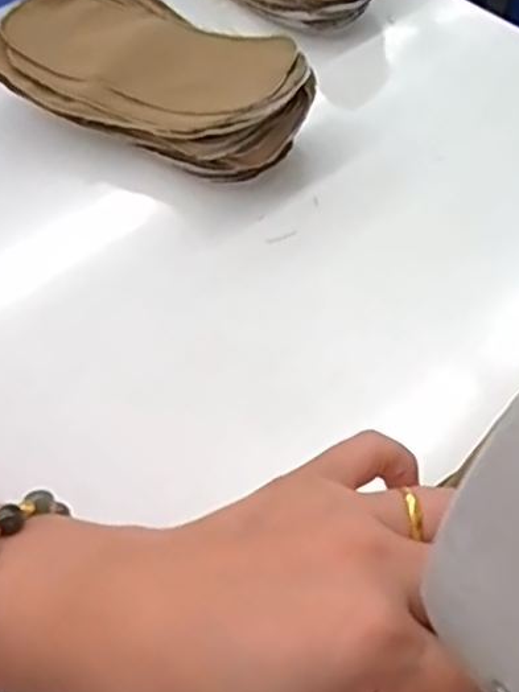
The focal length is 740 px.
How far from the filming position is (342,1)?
1.566ft

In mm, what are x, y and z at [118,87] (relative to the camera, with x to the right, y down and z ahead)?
(-82, -151, 432)

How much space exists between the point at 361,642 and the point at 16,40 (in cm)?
40.5

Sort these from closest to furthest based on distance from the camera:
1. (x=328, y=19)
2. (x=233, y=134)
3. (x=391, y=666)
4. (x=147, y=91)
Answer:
1. (x=391, y=666)
2. (x=233, y=134)
3. (x=147, y=91)
4. (x=328, y=19)

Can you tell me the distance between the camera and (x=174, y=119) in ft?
1.349

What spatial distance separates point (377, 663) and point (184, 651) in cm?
5.7

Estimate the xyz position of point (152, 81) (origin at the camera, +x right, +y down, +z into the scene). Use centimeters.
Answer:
(-6.2, -15.5, 43.1)

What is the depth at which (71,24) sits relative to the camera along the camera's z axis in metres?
0.463

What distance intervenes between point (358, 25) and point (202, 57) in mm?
125

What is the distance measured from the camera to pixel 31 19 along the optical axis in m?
0.462

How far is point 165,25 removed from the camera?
456 mm

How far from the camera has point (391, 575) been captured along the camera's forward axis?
0.676ft

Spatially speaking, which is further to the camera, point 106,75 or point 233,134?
point 106,75

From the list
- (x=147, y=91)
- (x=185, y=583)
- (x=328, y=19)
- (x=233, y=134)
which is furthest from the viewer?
(x=328, y=19)

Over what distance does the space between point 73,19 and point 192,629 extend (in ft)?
1.279

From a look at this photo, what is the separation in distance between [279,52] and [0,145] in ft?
0.634

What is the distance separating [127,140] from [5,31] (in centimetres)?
11.1

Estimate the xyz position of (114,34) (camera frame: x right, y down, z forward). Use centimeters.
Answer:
(-8.8, -19.0, 45.1)

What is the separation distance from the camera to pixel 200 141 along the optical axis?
1.286ft

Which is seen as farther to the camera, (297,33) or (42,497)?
(297,33)

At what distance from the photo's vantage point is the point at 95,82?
0.435 metres

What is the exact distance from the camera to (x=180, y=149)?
40.7 cm
